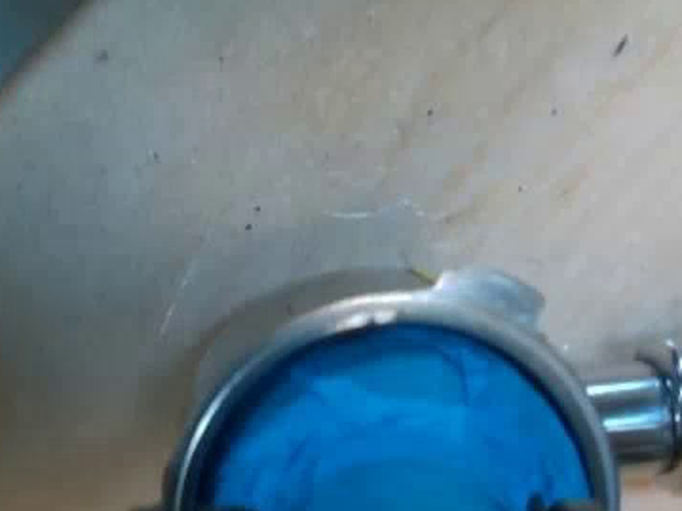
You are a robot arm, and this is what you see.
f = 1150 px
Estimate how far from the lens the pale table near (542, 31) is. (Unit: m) Depth: 0.202 m.
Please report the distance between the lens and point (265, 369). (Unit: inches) It's roughly 5.4 in from the lens.
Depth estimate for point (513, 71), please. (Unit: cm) About 19.9 cm from the camera.
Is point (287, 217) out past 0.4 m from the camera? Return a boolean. False
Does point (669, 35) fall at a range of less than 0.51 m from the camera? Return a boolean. True
